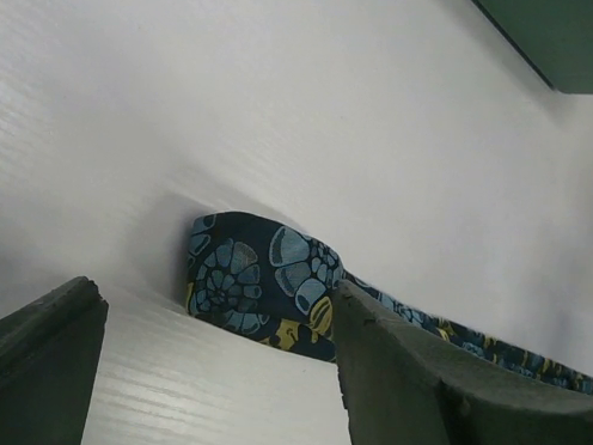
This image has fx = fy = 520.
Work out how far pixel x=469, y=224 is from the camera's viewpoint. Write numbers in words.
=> three hundred forty-five millimetres
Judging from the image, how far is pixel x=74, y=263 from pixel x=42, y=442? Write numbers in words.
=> seventy millimetres
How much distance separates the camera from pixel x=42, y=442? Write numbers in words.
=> ninety-seven millimetres
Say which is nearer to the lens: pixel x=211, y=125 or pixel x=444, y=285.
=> pixel x=211, y=125
